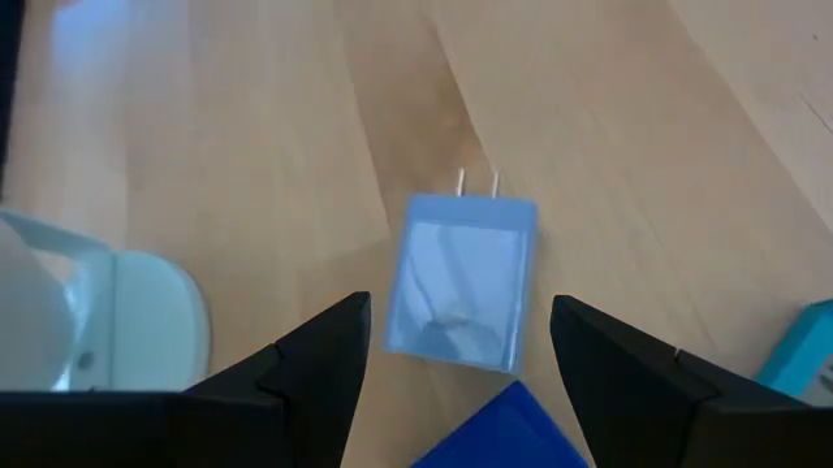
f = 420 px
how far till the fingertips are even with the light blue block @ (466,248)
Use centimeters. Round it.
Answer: 3
